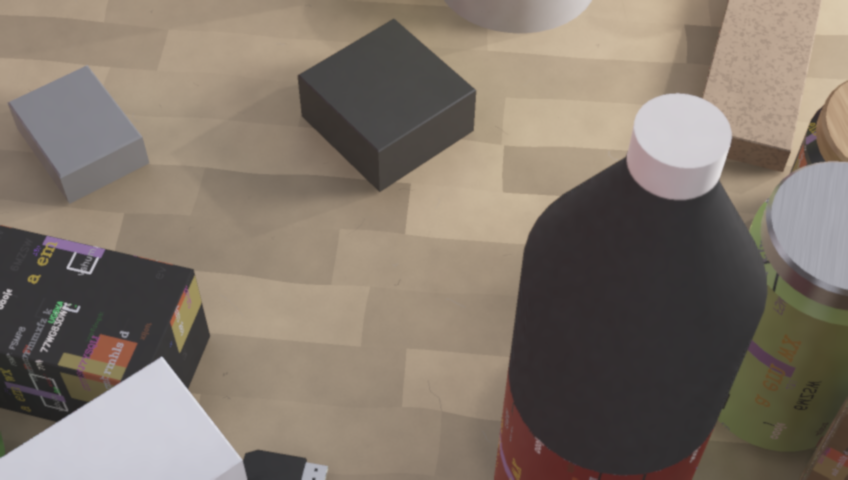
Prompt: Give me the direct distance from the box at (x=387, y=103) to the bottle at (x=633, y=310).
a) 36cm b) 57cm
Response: a

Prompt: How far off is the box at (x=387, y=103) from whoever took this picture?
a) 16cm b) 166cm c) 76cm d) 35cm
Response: c

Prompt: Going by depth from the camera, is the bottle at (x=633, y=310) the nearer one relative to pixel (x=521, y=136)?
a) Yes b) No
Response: a

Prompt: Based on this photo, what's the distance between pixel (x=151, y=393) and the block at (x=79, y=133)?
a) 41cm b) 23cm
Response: b

